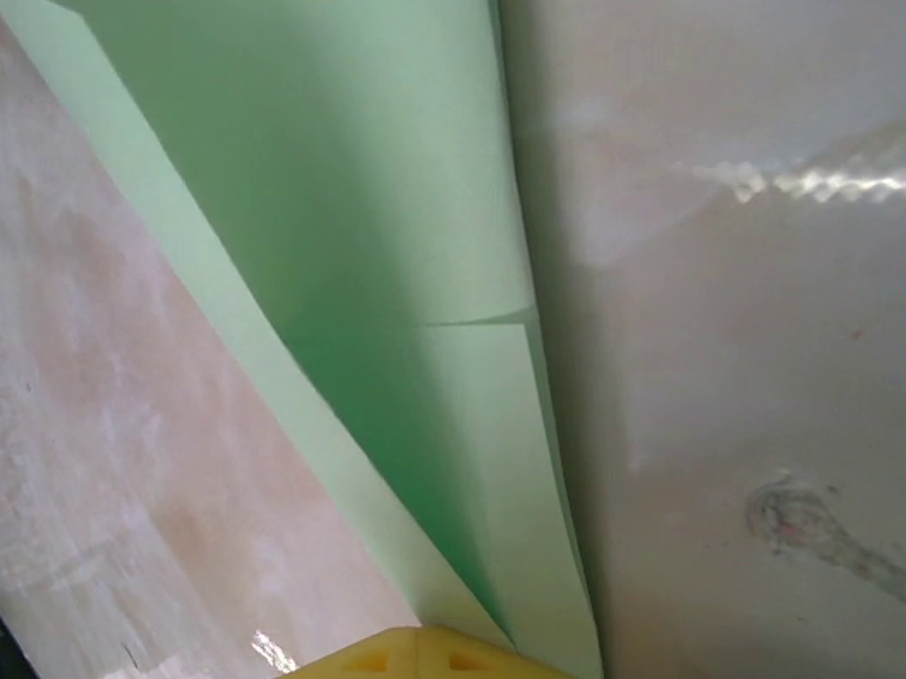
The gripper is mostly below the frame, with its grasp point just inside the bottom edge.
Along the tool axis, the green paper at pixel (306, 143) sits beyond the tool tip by 2.4 cm.
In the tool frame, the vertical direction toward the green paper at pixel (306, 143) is up.
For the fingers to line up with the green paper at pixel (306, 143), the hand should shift 1.5 cm left.
